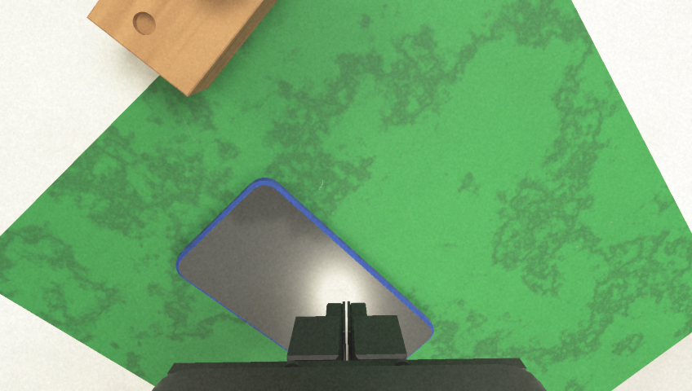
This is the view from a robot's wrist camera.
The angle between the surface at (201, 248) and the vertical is 90°.
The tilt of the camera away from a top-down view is 22°.
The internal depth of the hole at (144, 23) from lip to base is 0.4 centimeters.
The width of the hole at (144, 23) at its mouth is 0.7 centimeters.
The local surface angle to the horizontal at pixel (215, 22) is 0°.
